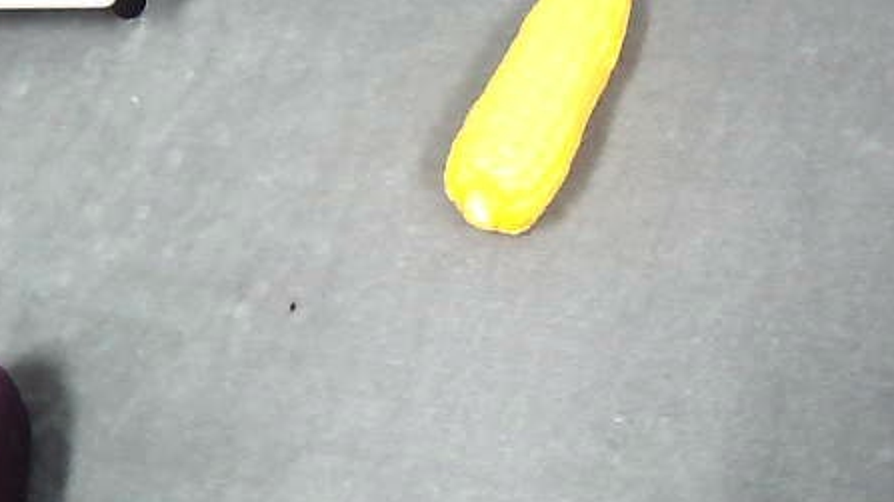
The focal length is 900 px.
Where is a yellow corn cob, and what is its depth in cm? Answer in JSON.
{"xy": [519, 137], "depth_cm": 33.2}
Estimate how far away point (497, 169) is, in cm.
33.0
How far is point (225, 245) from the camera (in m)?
0.39
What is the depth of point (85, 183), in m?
0.42
